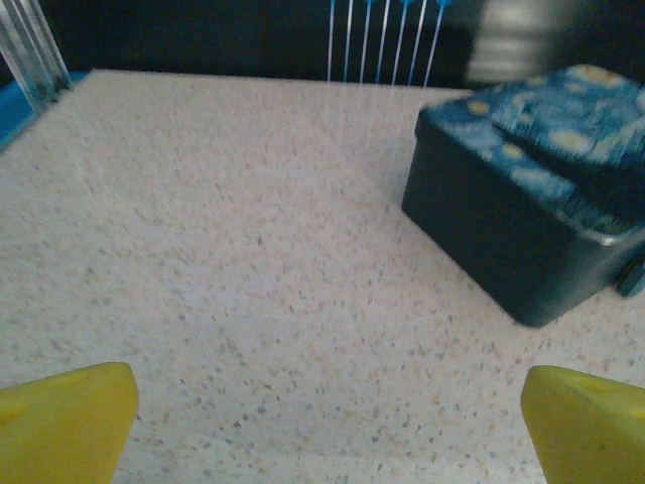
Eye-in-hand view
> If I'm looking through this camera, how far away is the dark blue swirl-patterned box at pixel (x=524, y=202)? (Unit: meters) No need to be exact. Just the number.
0.19
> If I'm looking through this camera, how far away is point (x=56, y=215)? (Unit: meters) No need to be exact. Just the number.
0.27
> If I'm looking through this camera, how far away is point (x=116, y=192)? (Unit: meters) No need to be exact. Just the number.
0.29
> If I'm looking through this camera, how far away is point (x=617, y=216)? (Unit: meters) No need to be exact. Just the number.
0.17
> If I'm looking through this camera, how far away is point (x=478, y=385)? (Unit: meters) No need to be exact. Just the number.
0.20
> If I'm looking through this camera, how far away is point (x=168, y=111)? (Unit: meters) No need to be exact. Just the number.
0.37
